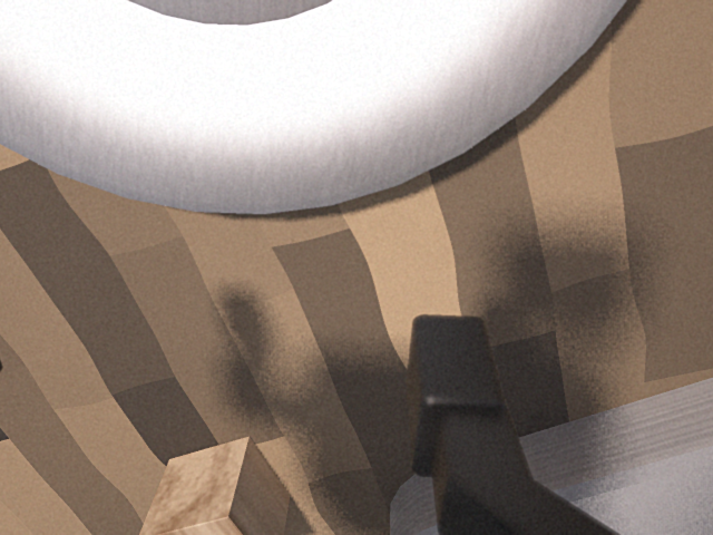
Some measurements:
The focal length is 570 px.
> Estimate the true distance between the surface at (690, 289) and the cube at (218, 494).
16.5 cm
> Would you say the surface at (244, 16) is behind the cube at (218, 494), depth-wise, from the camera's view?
no
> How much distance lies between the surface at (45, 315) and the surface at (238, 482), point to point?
8.5 cm
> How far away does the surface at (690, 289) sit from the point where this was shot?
17.5 cm
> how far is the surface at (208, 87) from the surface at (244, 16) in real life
1.9 cm
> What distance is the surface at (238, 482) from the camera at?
19.6 cm
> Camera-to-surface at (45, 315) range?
18.9 cm
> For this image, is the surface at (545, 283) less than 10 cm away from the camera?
no
